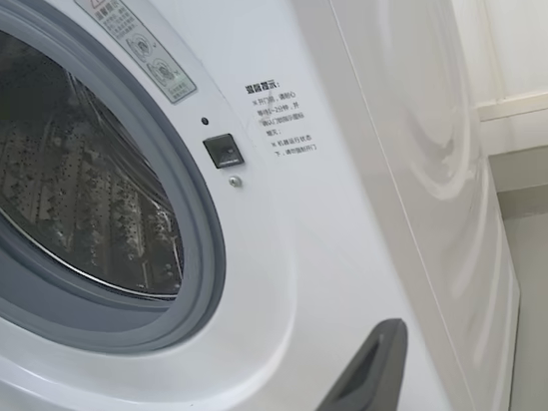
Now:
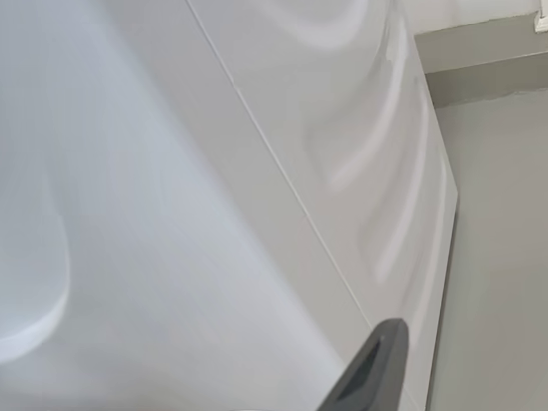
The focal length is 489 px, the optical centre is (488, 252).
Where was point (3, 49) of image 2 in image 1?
[300, 218]
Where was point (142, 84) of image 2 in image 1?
[376, 239]
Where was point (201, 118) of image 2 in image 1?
[398, 256]
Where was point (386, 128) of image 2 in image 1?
[478, 247]
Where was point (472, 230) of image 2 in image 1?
[533, 326]
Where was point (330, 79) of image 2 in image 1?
[451, 219]
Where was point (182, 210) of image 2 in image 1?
[376, 312]
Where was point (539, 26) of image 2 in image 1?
out of view
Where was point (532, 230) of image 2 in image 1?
out of view
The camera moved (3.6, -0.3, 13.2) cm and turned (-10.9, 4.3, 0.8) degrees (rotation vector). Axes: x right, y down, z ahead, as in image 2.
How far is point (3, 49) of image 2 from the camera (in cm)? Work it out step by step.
In image 1: (300, 218)
Lens distortion: too large to triangulate
Depth by eye ~ 18.2 cm
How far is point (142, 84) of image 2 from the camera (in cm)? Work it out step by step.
In image 1: (376, 239)
Lens distortion: too large to triangulate
Depth by eye ~ 19.1 cm
